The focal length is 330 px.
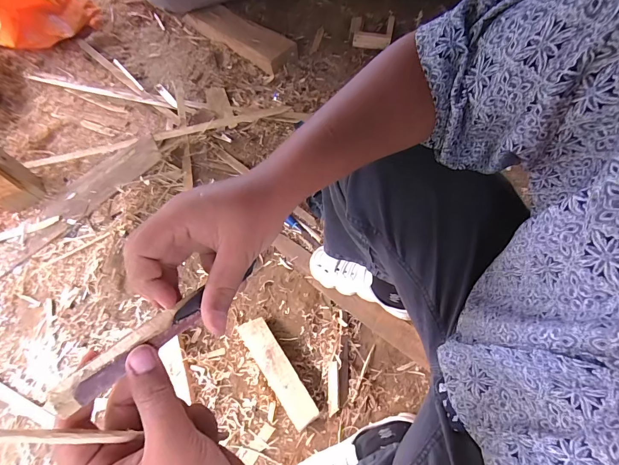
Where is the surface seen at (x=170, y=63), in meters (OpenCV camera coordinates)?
(-0.489, -0.593, 1.177)

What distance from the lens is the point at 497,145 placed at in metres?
0.334

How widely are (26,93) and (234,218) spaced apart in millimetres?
1359

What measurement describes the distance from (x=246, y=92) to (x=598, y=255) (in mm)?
1047

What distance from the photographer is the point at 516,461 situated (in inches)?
9.98

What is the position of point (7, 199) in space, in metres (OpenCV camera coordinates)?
(-0.831, -0.091, 0.920)

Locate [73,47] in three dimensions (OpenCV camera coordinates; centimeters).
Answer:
(-87.7, -68.7, 124.4)

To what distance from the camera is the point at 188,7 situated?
4.177 feet

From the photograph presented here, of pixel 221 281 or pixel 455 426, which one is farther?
pixel 455 426

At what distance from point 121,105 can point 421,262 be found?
1108 millimetres

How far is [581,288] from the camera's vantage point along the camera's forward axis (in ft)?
0.753

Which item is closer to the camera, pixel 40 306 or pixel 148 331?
pixel 148 331

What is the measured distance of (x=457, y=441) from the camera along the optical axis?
0.352m

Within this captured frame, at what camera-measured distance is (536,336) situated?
231 mm

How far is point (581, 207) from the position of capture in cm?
21.9

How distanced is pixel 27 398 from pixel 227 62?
43.98 inches

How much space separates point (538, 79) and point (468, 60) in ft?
0.205

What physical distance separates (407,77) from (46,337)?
993 mm

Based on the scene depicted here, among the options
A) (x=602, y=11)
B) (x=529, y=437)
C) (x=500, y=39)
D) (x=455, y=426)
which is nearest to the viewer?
(x=602, y=11)

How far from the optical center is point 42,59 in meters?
1.219

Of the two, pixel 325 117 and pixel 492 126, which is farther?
pixel 492 126

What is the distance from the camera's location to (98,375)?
7.85 inches

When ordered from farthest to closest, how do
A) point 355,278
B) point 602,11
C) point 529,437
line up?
point 355,278, point 529,437, point 602,11
